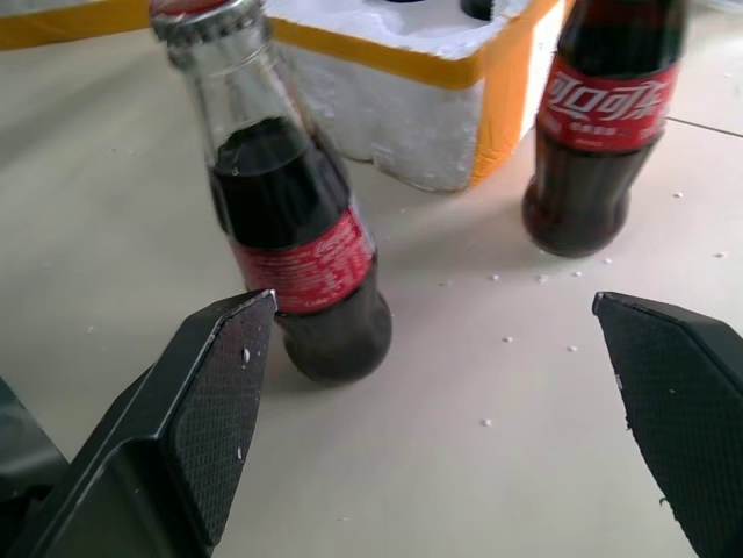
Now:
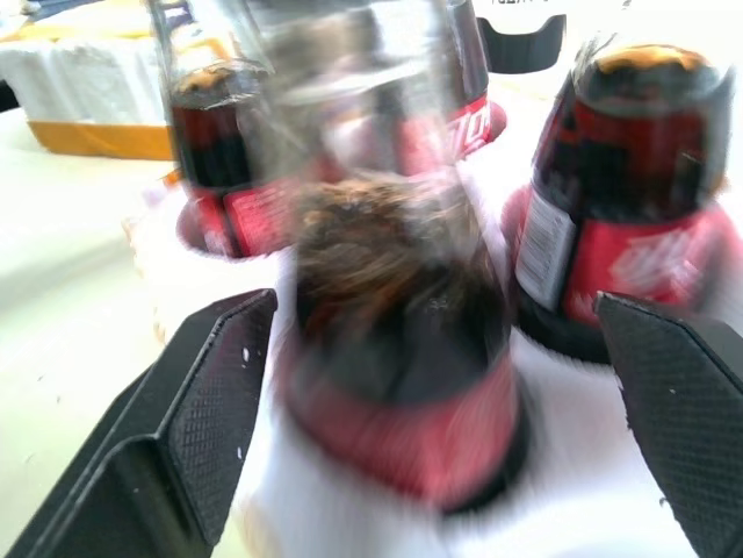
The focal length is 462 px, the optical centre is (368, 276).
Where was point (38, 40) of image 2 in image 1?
out of view
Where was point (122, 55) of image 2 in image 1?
out of view
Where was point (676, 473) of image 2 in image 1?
on the gripper
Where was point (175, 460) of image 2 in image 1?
on the gripper
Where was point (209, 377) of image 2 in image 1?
on the gripper
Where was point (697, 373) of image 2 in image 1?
on the gripper
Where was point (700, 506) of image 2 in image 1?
on the gripper
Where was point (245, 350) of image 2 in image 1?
on the gripper
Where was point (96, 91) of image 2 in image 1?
out of view
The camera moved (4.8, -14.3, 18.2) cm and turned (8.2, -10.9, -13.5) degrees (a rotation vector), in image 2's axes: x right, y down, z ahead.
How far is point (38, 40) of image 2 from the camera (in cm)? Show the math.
Same point in image 1: out of view, so can't triangulate
Depth by eye: about 39.3 cm
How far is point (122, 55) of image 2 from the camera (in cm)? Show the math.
Same point in image 1: out of view, so can't triangulate
Depth by eye: about 36.1 cm
